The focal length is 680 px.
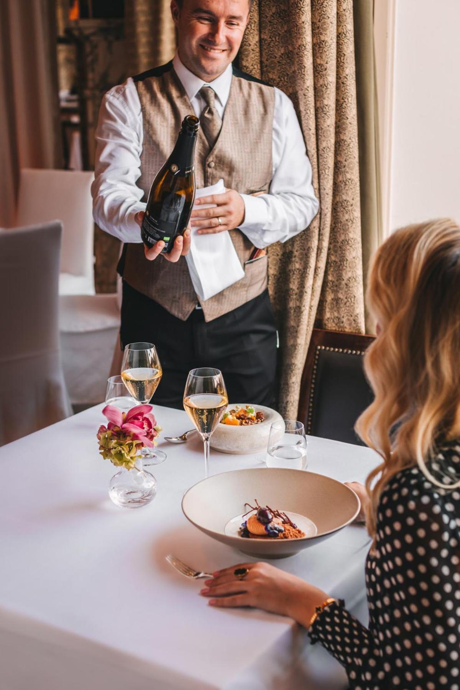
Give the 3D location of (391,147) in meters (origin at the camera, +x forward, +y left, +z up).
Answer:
(2.27, -0.54, 0.66)

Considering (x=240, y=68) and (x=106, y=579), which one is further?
(x=240, y=68)

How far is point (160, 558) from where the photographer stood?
3.17 ft

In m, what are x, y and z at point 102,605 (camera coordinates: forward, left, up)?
(0.86, 0.16, -0.33)

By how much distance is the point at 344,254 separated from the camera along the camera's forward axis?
2.25m

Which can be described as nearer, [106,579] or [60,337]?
[106,579]

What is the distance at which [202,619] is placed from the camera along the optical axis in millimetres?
835

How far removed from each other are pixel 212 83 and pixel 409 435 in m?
1.40

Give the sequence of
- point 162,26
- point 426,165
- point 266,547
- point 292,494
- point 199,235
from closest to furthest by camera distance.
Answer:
point 266,547 < point 292,494 < point 199,235 < point 426,165 < point 162,26

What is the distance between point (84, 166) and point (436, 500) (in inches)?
160

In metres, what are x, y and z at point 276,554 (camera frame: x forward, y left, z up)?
(0.95, -0.06, -0.29)

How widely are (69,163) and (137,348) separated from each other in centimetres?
358

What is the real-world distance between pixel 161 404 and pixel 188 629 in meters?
1.16

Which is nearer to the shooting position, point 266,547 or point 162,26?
point 266,547

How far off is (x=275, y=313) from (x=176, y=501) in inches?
53.2

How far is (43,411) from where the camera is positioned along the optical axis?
2.52m

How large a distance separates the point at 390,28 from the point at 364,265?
0.75 m

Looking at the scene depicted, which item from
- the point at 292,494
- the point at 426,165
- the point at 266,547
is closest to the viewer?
the point at 266,547

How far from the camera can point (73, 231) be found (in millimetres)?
3605

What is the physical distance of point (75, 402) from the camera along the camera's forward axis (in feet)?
10.1

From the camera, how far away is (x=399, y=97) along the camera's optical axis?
7.30 feet

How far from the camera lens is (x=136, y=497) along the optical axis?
3.66 ft

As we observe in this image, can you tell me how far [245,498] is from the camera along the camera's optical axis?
109 centimetres
